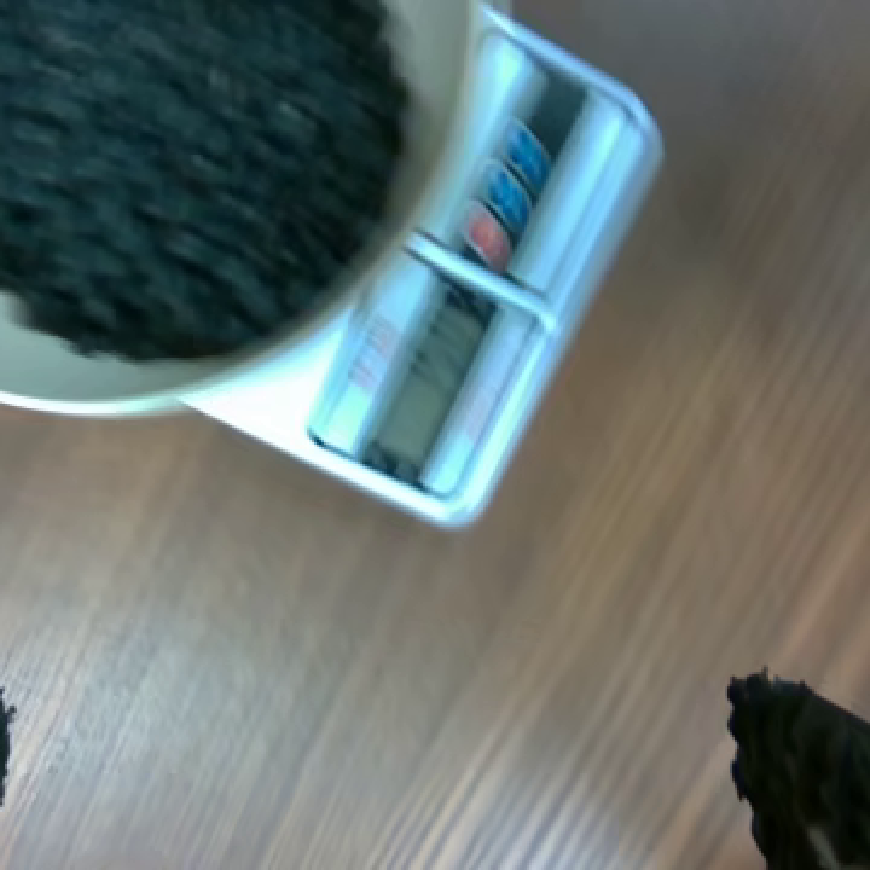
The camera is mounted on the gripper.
What's the remaining forward stroke to the scale at (395, 402) in millimetres? Digits only.
164
The scale at (395, 402), left or right of the fingertips, and how much in millimetres? Digits only. Use signs: + is right.
+3
